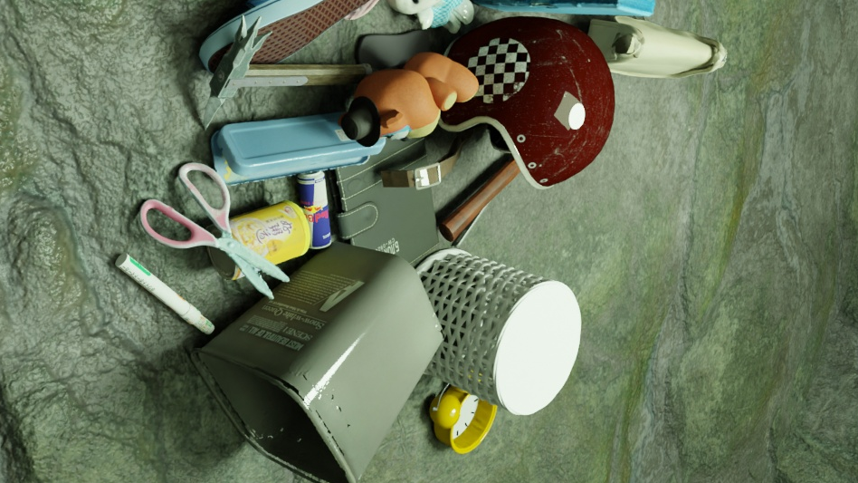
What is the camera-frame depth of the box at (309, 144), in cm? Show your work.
Edge pixels: (214, 165), (386, 139)
Actual span across the view ~ 20.1 cm
Span in pixels = sqrt((386 - 214)**2 + (165 - 139)**2) = 174 px
Focal length ~ 830 px
Depth = focal length * actual span / span in pixels = 830 * 20.1 / 174 = 95.9 cm
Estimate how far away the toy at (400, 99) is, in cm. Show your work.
Edge pixels: (341, 128), (473, 73)
Actual span across the view ~ 16.5 cm
Span in pixels = sqrt((473 - 341)**2 + (128 - 73)**2) = 143 px
Depth = focal length * actual span / span in pixels = 830 * 16.5 / 143 = 95.8 cm
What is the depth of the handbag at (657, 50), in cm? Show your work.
Edge pixels: (588, 36), (726, 55)
Actual span across the view ~ 22.2 cm
Span in pixels = sqrt((726 - 588)**2 + (55 - 36)**2) = 139 px
Depth = focal length * actual span / span in pixels = 830 * 22.2 / 139 = 132.6 cm
